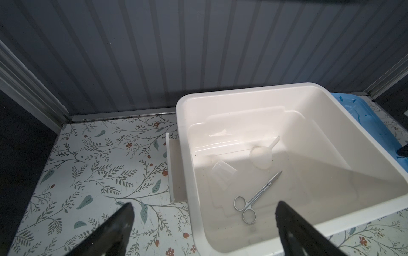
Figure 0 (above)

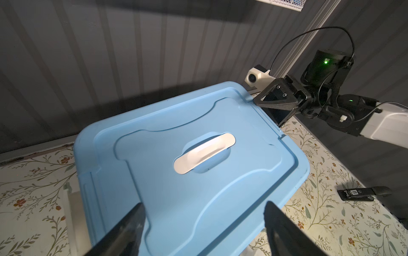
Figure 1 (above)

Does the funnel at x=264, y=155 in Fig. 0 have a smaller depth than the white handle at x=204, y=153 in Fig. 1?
No.

